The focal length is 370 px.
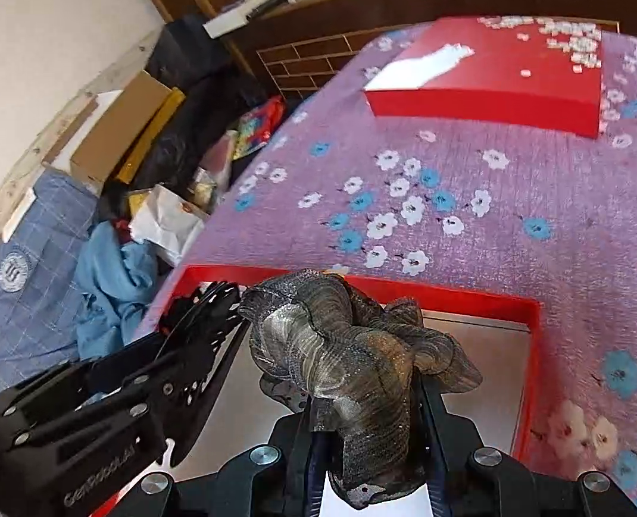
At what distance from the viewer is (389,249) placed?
0.253m

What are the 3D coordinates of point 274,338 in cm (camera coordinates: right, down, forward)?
(-1.4, 2.5, 11.3)

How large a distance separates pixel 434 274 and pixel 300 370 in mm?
149

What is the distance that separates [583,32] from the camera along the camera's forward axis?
0.284 m

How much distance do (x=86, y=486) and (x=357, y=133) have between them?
0.364 meters

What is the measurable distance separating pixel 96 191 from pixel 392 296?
1.071 metres

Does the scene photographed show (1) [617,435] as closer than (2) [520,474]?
No

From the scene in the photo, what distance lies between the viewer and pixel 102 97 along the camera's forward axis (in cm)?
110.5

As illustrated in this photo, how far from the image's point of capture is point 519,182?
0.237 metres

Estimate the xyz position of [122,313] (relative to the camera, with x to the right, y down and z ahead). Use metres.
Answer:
(-0.486, 0.121, 0.802)

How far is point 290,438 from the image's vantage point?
3.18 inches

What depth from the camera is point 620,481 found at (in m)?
0.102

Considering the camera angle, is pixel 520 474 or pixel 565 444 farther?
pixel 565 444

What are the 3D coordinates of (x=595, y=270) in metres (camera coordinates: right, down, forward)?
(0.163, 0.004, 0.172)

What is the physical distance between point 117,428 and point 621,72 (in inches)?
20.20

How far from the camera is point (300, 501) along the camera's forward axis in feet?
0.204

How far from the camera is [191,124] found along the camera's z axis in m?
0.952

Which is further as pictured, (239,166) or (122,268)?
(239,166)

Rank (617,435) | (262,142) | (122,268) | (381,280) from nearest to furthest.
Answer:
(617,435)
(381,280)
(122,268)
(262,142)

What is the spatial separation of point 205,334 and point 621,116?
14.91 inches

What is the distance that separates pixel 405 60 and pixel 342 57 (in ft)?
1.760

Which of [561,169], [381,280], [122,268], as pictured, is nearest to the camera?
[381,280]

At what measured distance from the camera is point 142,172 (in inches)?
35.43
